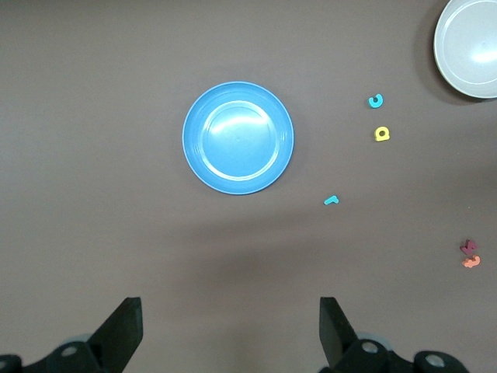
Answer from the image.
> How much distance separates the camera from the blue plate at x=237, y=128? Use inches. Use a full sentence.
From the lens, the blue plate at x=237, y=128 is about 21.5 inches away.
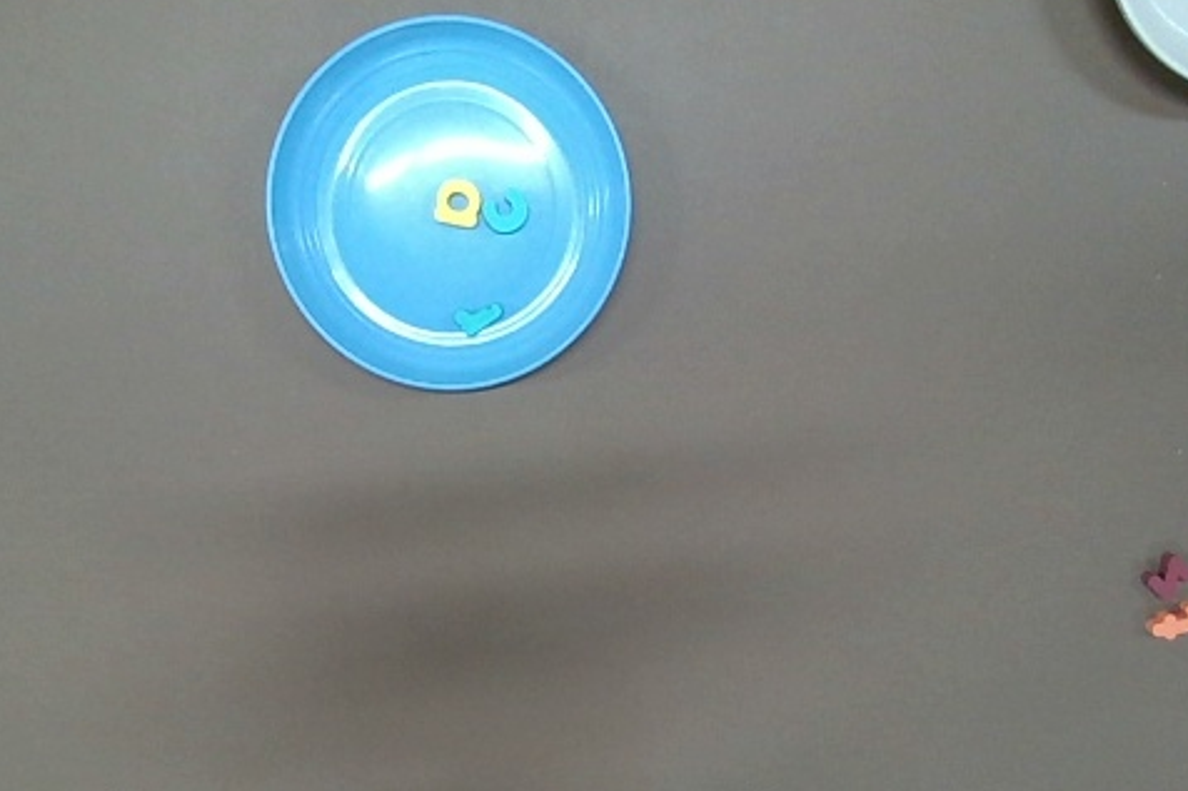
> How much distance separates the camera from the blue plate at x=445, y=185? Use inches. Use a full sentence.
From the lens, the blue plate at x=445, y=185 is about 21.1 inches away.
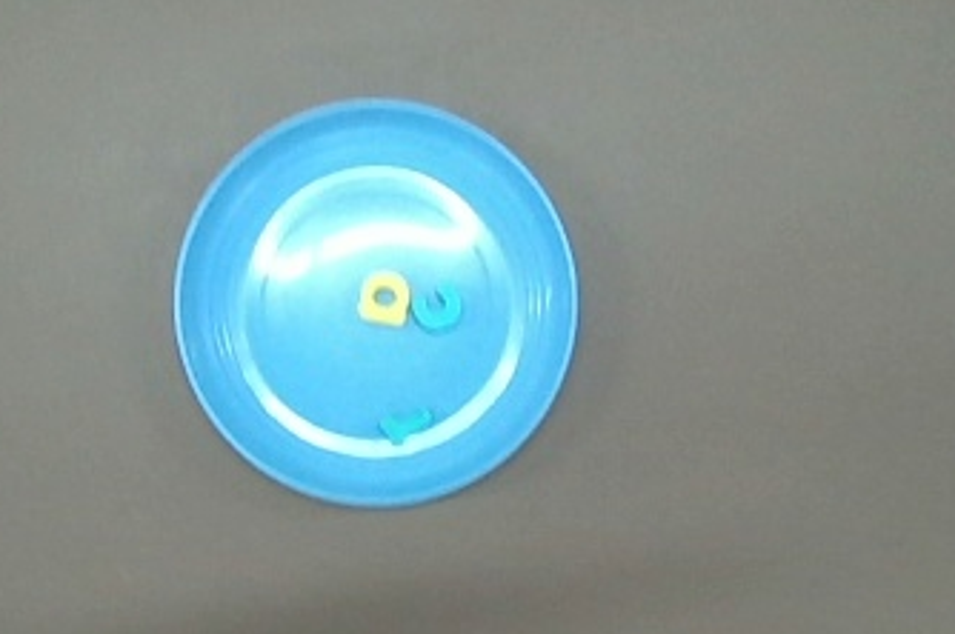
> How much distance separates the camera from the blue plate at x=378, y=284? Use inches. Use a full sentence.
From the lens, the blue plate at x=378, y=284 is about 21.9 inches away.
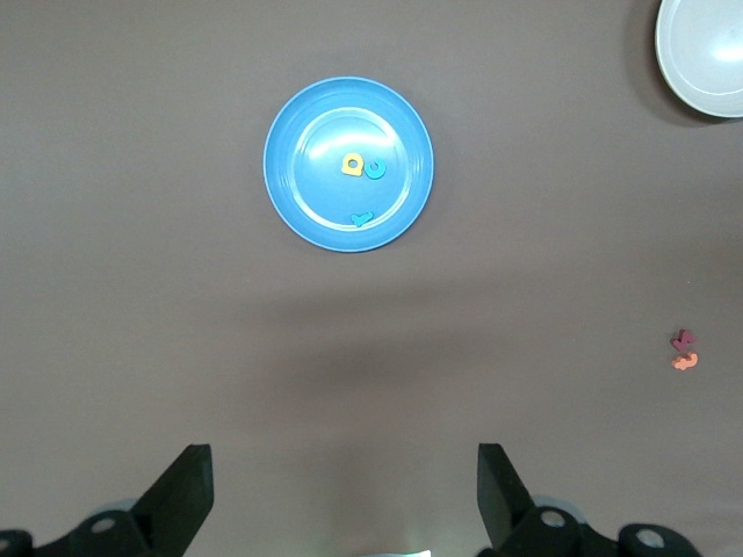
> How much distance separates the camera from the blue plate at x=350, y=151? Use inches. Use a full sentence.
From the lens, the blue plate at x=350, y=151 is about 20.9 inches away.
